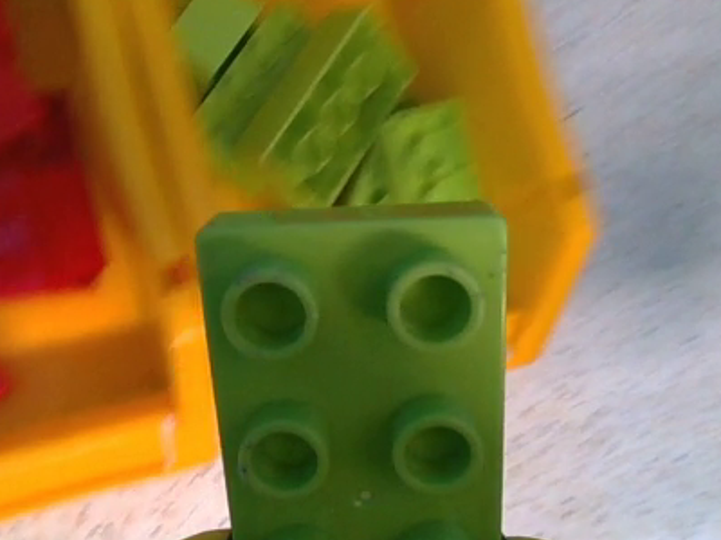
What's the z-distance of point (184, 6) from the camera? [m] No need to be exact. Answer in JSON.
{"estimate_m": 0.23}
the lime lego at pixel (354, 429) vs point (208, 501), which is further away
Answer in JSON.
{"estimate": "point (208, 501)"}
Not the pixel distance, the real one: how far is the lime lego at pixel (354, 429) from point (447, 11)? [m] No need to be exact. Answer in JSON.
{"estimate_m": 0.20}
Camera-to-point (588, 101) range? [m] No need to be exact. Answer in JSON.
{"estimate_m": 0.32}
Which has the larger depth value, point (447, 11) or point (556, 83)? Answer in JSON.
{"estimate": "point (556, 83)"}
